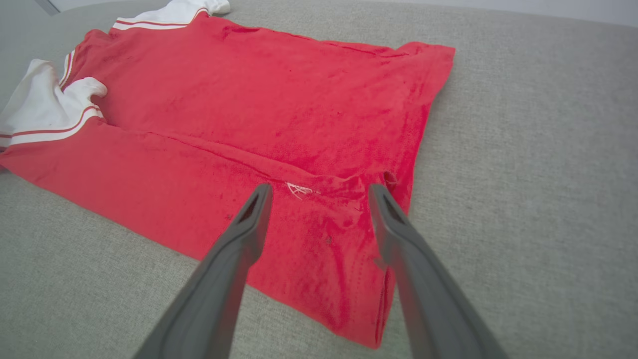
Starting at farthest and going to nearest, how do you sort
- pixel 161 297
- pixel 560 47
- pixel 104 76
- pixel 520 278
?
pixel 104 76, pixel 560 47, pixel 161 297, pixel 520 278

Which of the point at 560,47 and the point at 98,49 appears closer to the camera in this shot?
the point at 560,47

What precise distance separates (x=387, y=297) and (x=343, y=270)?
2.8cm

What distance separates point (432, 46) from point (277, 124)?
15.8 centimetres

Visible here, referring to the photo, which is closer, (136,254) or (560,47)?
(136,254)

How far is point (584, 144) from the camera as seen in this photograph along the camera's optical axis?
0.560ft

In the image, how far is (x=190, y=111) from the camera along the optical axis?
0.757 ft

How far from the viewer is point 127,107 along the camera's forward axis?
0.816 ft

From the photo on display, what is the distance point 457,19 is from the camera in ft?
0.859

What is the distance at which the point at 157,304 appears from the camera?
0.163 metres

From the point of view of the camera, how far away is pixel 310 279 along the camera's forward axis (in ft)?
0.489

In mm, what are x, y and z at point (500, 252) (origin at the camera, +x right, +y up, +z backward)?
(113, -48, -146)

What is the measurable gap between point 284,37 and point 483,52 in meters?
0.198

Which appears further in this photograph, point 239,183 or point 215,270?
point 239,183

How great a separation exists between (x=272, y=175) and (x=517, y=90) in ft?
0.705

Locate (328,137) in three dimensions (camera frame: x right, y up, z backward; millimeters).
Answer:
(9, 30, -194)

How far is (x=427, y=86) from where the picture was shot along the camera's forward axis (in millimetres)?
191

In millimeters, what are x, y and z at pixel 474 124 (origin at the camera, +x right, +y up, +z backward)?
(122, 39, -187)

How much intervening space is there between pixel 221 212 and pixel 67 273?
0.463 ft

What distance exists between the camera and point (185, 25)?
0.999ft

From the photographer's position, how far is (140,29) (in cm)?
31.0

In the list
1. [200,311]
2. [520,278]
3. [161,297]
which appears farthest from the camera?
[161,297]

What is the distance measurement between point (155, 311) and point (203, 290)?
0.469 feet
